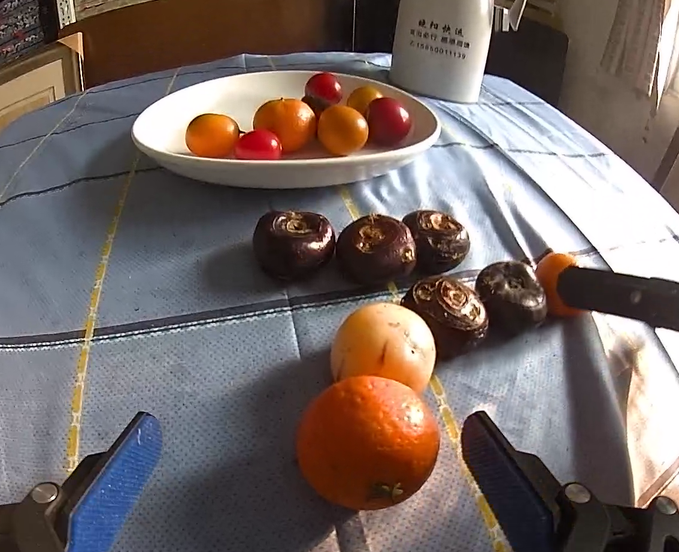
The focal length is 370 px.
[request] What is the depth value of the white bowl near <197, 159>? Answer in inches. Leave out the unit.
[reply] 7.8
[request] How far back from the pale fruit near <384, 346> is the white jug near <442, 21> along the optical axis? Answer in inches. Leave out the unit.
[reply] 10.5
[request] Say which is nearer to the lens: the point at <23, 243> or the tabletop near <17, 309>.
[reply] tabletop near <17, 309>
[request] How far does the pale fruit near <384, 346> sit from the tabletop near <17, 309>? Answer in inches. Leave out the unit.
[reply] 8.1
[request] Which has the larger depth value, the point at <181, 30> or the point at <524, 108>?
[reply] point at <181, 30>
[request] Which of the point at <616, 443> and the point at <227, 251> is at the front, depth-wise?
[reply] point at <616, 443>
[request] quick q: the point at <117, 164> under 20 in from the cam? Write 1 for yes and 0 for no.
[reply] 1
